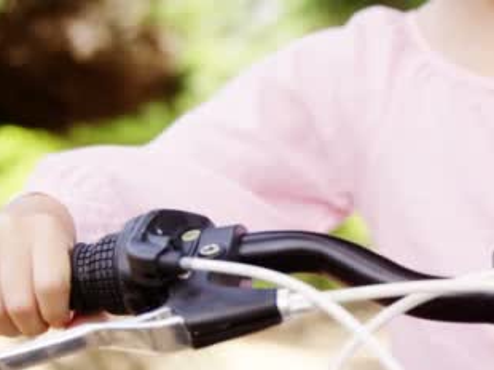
### I want to know how far the black handlebar bar near (483, 303) is from the camera. A rough figure will do.
72 cm

### I want to know how far the spot at (209, 185) is from the camera. A rough figure will do.
96 cm

### I want to know how far the black rubber grip near (96, 278) is from the camera. A rough figure will do.
77 cm

### I want to know how far the silver brake lever near (86, 338) is from the camera. A rough figure will do.
72 cm

### I want to know how far the spot at (204, 246) is from the camera. A rough figure will do.
75 cm

### I want to know how far the spot at (400, 247) is from the camera. A rough figure will do.
101 cm

### Is the spot at (136, 267) less than 100 cm away from where the picture was taken? Yes or no?
Yes

